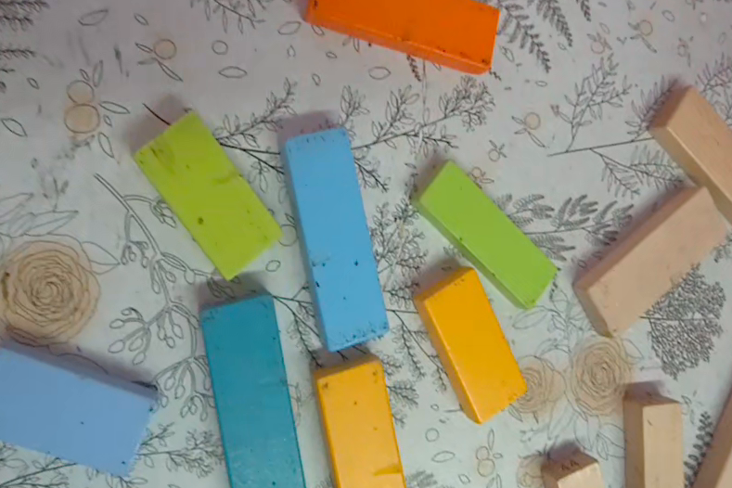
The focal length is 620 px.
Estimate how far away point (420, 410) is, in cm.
28.6
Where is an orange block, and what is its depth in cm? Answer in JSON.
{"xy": [367, 0], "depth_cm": 27.3}
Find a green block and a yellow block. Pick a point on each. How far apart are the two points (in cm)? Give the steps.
Green block: pixel (459, 209), depth ≈ 28.5 cm
Yellow block: pixel (454, 305), depth ≈ 27.9 cm
Gap in the image plane ≈ 4.0 cm
Depth gap = 28.5 - 27.9 = 0.6 cm
Distance = √(gap in the image plane² + depth gap²) = √(4.0² + 0.6²) = 4.0 cm
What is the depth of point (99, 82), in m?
0.251
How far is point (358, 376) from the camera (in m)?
0.263
